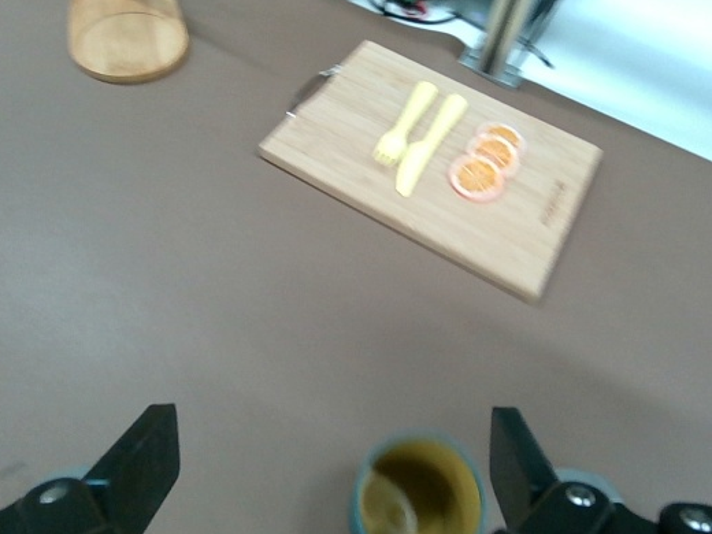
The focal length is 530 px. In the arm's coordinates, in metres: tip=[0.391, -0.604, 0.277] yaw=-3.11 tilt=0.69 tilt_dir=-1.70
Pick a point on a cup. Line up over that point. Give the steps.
Cup: at (419, 493)
Going straight down, the gripper lands at: (310, 528)
Gap right in the picture ≈ 0.075 m
Gap up in the picture ≈ 0.017 m
Picture right, in the arm's axes = (cos(yaw), sin(yaw)) = (cos(-3.11), sin(-3.11)) = (-1.000, -0.032)
Picture up, in the arm's axes = (-sin(yaw), cos(yaw)) = (0.032, -1.000)
Move = gap right × picture right + gap up × picture up = 0.075 × (-1.000, -0.032) + 0.017 × (0.032, -1.000) = (-0.074, -0.019) m
Goal = tip + move = (0.391, -0.604) + (-0.074, -0.019) = (0.317, -0.623) m
Length of the move = √((-0.074)² + (-0.019)²) = 0.076 m
Lined up already (within 0.02 m)? 0.076 ≥ 0.02, so no
